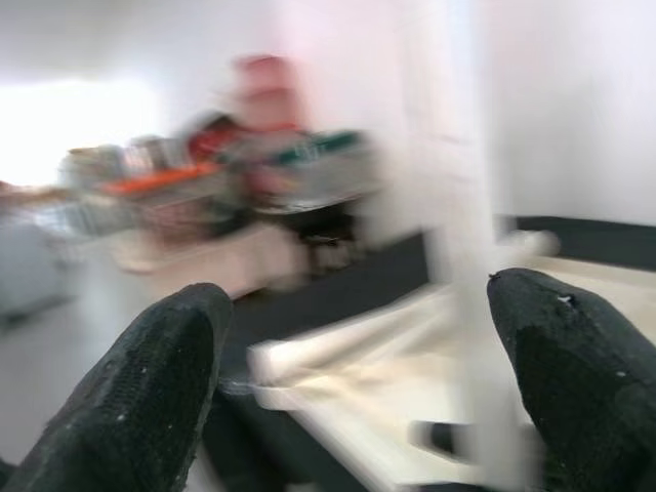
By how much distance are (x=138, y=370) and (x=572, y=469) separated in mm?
71

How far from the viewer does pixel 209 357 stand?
0.273 feet

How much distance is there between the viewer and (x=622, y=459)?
0.059m

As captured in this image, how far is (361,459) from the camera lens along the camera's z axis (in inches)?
15.81

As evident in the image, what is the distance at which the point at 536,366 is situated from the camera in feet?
0.251

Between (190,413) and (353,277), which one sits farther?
(353,277)

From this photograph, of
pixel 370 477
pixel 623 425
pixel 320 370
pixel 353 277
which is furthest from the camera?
pixel 353 277

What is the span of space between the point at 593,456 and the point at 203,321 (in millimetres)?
70

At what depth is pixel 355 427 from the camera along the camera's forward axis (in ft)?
1.460

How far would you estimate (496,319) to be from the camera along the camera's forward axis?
0.309 ft

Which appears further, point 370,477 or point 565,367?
point 370,477

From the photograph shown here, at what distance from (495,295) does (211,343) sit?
0.209 ft

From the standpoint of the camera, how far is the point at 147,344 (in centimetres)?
6.8

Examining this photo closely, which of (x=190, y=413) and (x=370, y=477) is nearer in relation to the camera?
(x=190, y=413)

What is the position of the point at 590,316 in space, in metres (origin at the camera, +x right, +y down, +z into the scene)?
(0.042, 0.012, 0.069)

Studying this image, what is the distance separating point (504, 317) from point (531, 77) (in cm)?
98.3

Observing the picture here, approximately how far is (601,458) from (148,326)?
0.248 ft

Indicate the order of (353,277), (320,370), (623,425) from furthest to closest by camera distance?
(353,277)
(320,370)
(623,425)

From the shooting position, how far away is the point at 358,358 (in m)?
0.518

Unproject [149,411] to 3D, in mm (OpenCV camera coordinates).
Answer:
(-28, 25, 62)

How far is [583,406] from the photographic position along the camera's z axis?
66 millimetres

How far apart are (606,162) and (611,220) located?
4.80 inches

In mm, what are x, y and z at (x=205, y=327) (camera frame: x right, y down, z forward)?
(-26, 16, 82)
